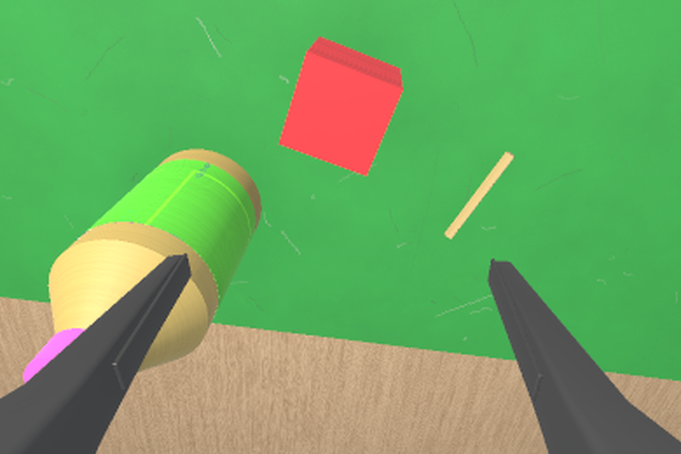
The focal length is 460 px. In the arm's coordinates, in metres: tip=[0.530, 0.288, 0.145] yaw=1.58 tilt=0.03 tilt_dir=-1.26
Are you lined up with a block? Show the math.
Block: pixel (341, 105)
Going straight down, the gripper lands at: (359, 128)
Gap right in the image ≈ -0.008 m
Gap up in the image ≈ 0.010 m
Image right, in the arm's axes = (cos(yaw), sin(yaw)) = (cos(1.58), sin(1.58)) = (-0.009, 1.000)
Image up, in the arm's axes = (-sin(yaw), cos(yaw)) = (-1.000, -0.009)
Move = gap right × image right + gap up × image up = -0.008 × (-0.009, 1.000) + 0.010 × (-1.000, -0.009) = (-0.010, -0.008) m
New position = tip + move = (0.530, 0.288) + (-0.010, -0.008) = (0.520, 0.280) m
Length of the move = √((-0.010)² + (-0.008)²) = 0.013 m
Lined up (within 0.02 m)? 0.013 < 0.02, so yes
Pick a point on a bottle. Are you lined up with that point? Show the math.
Bottle: pixel (149, 229)
Going straight down, the gripper lands at: (359, 128)
Gap right in the image ≈ -0.082 m
Gap up in the image ≈ -0.030 m
Image right, in the arm's axes = (cos(yaw), sin(yaw)) = (cos(1.58), sin(1.58)) = (-0.009, 1.000)
Image up, in the arm's axes = (-sin(yaw), cos(yaw)) = (-1.000, -0.009)
Move = gap right × image right + gap up × image up = -0.082 × (-0.009, 1.000) + (-0.030) × (-1.000, -0.009) = (0.031, -0.082) m
New position = tip + move = (0.530, 0.288) + (0.031, -0.082) = (0.561, 0.206) m
Length of the move = √(0.031² + (-0.082)²) = 0.088 m
Lined up (within 0.02 m)? 0.088 ≥ 0.02, so no
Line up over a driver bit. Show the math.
Driver bit: pixel (479, 194)
Going straight down, the gripper lands at: (359, 128)
Gap right in the image ≈ 0.066 m
Gap up in the image ≈ -0.050 m
Image right, in the arm's axes = (cos(yaw), sin(yaw)) = (cos(1.58), sin(1.58)) = (-0.009, 1.000)
Image up, in the arm's axes = (-sin(yaw), cos(yaw)) = (-1.000, -0.009)
Move = gap right × image right + gap up × image up = 0.066 × (-0.009, 1.000) + (-0.050) × (-1.000, -0.009) = (0.049, 0.066) m
New position = tip + move = (0.530, 0.288) + (0.049, 0.066) = (0.579, 0.354) m
Length of the move = √(0.049² + 0.066²) = 0.082 m
Lined up already (within 0.02 m)? 0.082 ≥ 0.02, so no
